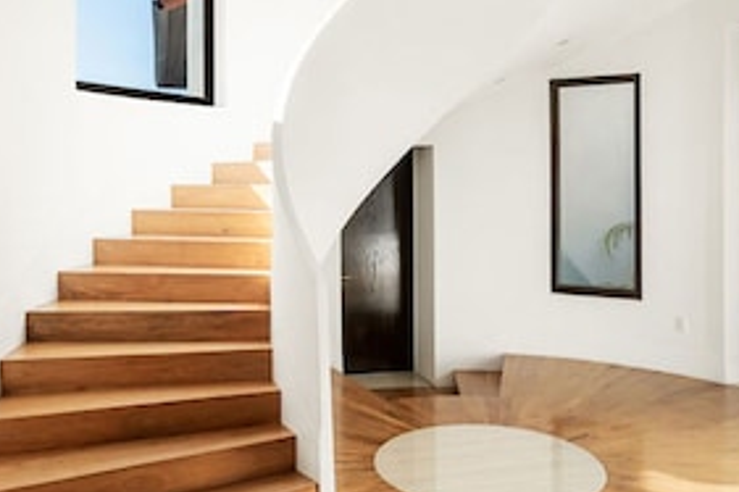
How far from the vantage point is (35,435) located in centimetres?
289

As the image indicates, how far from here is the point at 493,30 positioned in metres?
3.77

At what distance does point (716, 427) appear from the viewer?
4565 mm

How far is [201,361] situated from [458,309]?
348 centimetres

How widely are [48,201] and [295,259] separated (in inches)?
54.6

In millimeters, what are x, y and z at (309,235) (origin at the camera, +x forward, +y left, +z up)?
(3318, 281, 58)

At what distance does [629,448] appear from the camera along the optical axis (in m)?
4.26

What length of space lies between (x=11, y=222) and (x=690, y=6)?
484 cm

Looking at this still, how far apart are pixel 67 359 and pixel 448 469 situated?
199 centimetres

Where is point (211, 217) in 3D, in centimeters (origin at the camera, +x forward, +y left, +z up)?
(422, 93, 18)

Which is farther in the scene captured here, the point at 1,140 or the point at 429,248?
the point at 429,248

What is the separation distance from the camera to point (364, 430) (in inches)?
178

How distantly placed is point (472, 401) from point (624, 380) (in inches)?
49.8

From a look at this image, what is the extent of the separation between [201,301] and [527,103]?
3760mm

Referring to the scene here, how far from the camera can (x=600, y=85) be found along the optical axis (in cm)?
606

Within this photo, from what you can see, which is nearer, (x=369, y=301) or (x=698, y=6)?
(x=698, y=6)

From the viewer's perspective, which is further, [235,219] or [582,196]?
[582,196]

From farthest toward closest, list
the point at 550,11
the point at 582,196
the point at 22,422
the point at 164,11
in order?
the point at 582,196, the point at 164,11, the point at 550,11, the point at 22,422

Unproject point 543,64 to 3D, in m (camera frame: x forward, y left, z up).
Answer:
(6.21, -1.46, 1.56)

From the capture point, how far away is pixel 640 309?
19.7 feet

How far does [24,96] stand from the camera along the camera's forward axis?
3235mm

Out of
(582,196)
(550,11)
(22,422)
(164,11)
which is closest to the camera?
(22,422)

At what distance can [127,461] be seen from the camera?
284 centimetres
